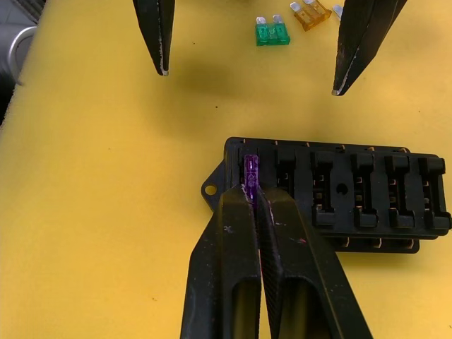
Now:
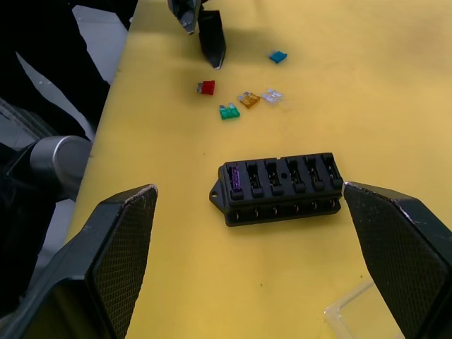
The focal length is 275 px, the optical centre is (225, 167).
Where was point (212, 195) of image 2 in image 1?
[207, 186]
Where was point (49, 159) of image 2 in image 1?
[5, 57]
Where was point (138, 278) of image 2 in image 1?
on the gripper
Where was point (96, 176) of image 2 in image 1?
[25, 119]
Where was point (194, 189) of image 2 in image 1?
[183, 170]
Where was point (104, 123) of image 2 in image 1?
[49, 22]
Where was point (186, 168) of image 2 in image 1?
[176, 129]
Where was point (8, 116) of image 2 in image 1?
out of view
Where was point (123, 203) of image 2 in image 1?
on the gripper
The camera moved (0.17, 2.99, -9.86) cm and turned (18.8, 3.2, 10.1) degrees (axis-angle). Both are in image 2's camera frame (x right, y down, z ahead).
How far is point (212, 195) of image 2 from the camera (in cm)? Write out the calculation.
In image 1: (207, 186)
Lens distortion: small
Corrected for the turn = (207, 186) rotated by (-18.8, -3.2, -10.1) degrees = (202, 287)
Parallax in y = 287 - 195 = 92 px
Pixels from centre = 287 - 167 = 120 px
Depth = (focal length * move down - pixels from centre * move ahead) / parallax = (275 * 2.99 - 120 * (-9.86)) / 92 = (822.25 - (-1183.2)) / 92 = 2005.45 / 92 = 21.8 cm
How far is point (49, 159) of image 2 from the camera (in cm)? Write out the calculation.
In image 1: (5, 57)
Lens distortion: too large to triangulate
Depth ≈ 35.0 cm
